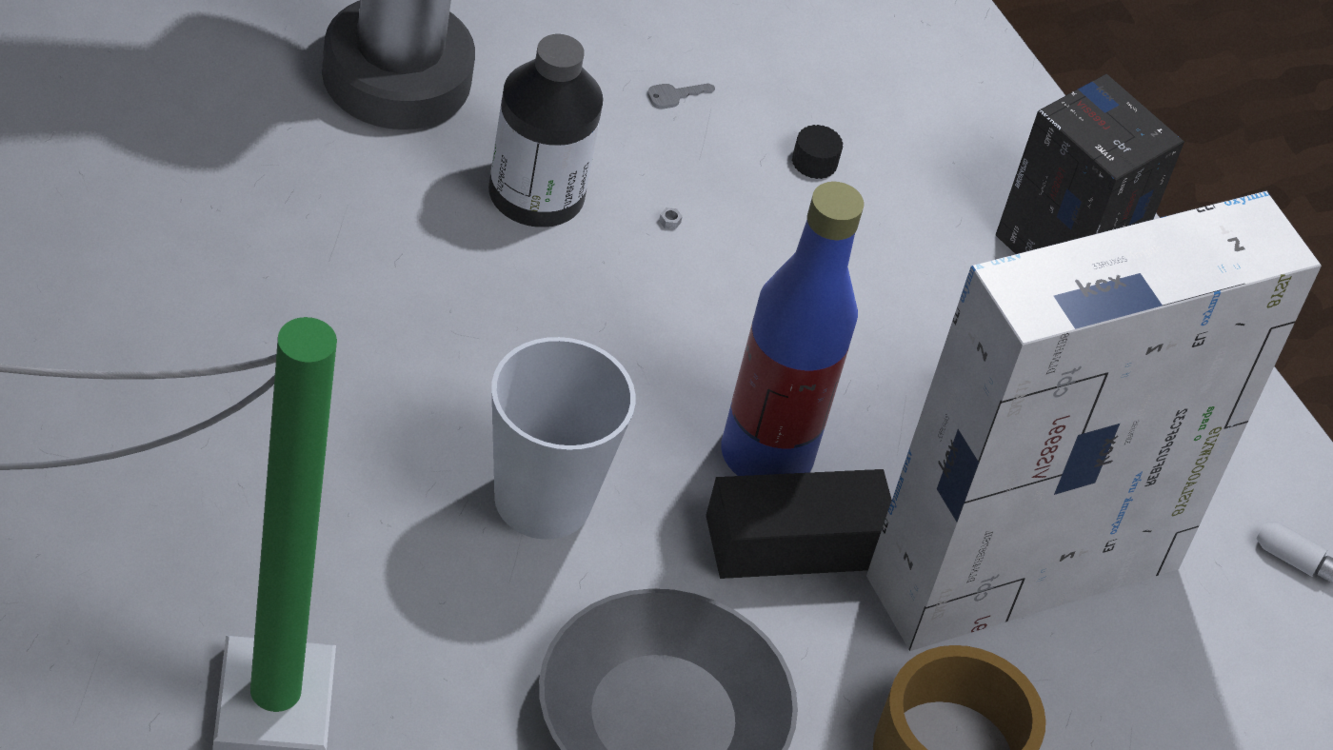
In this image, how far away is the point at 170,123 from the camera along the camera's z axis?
200.7 centimetres

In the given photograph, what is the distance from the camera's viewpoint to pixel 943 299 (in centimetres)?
200.9

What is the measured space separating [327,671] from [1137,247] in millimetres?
516

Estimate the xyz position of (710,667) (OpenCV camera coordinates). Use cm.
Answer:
(2.6, 17.2, 178.5)

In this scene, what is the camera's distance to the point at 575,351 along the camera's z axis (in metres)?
1.80

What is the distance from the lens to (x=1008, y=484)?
171.4 cm

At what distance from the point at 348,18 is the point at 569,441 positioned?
1.232 ft

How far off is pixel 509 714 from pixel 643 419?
0.792 feet

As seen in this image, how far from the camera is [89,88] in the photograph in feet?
6.62

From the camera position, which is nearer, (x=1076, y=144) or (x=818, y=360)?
(x=818, y=360)

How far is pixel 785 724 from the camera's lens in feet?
5.73

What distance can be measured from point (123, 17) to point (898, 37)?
54.5 centimetres

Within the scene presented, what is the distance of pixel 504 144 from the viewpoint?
1.96m

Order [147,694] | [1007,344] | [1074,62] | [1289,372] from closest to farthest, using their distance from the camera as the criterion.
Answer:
[1007,344], [147,694], [1289,372], [1074,62]

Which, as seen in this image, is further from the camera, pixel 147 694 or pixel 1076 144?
pixel 1076 144

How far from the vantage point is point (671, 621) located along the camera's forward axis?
1.79m

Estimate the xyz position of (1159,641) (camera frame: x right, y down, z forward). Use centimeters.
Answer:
(30.1, 16.3, 185.4)
